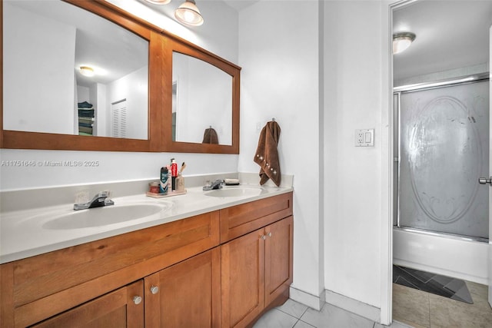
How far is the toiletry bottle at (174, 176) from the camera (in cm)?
150.7
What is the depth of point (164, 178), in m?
1.416
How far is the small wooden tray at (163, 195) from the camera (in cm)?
141.7
